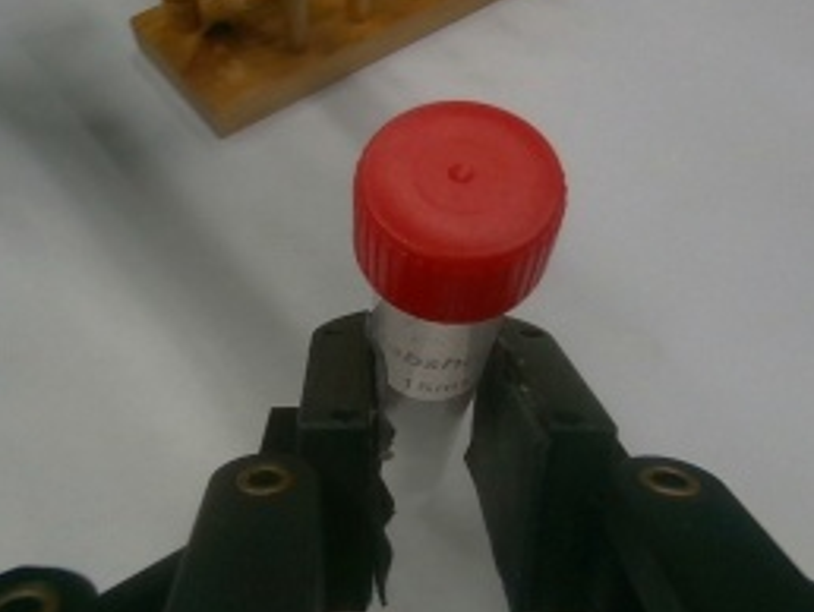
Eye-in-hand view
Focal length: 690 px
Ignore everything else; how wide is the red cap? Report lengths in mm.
20
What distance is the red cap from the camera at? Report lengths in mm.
65
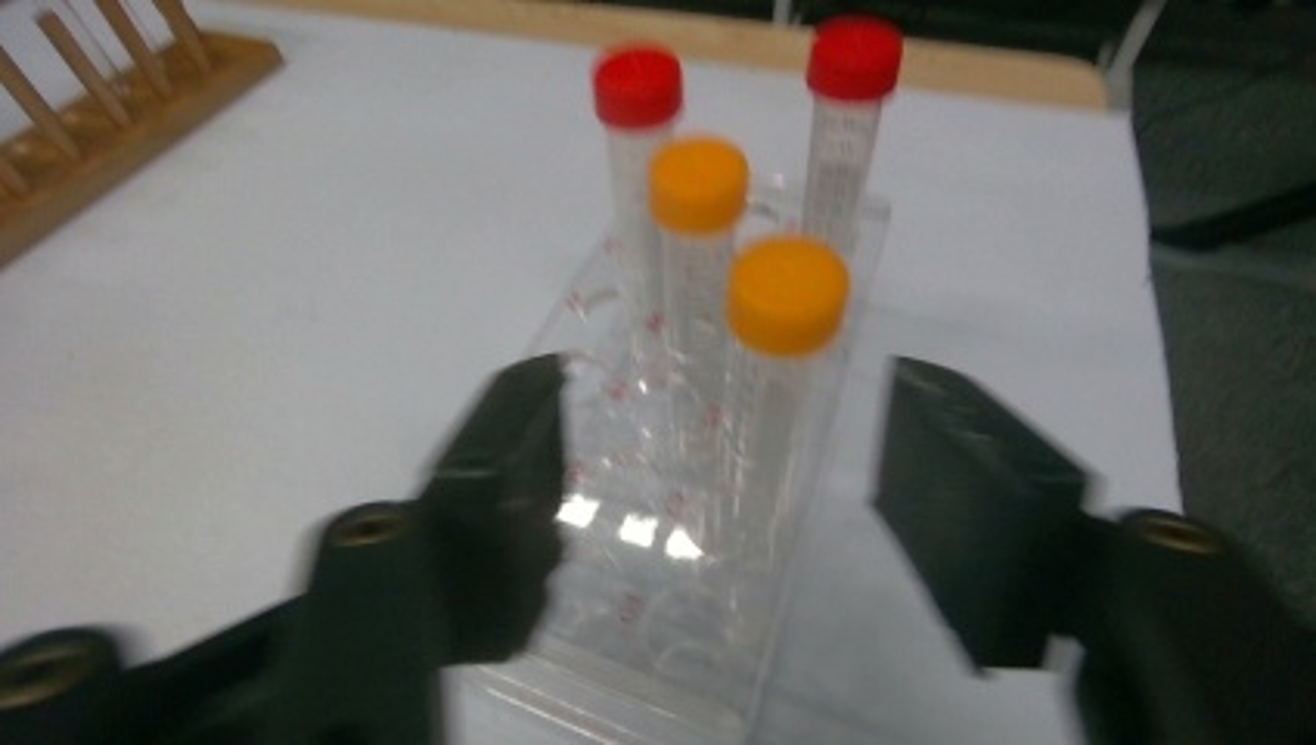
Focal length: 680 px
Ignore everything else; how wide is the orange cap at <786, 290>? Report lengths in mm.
20
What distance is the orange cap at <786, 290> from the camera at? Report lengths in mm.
114
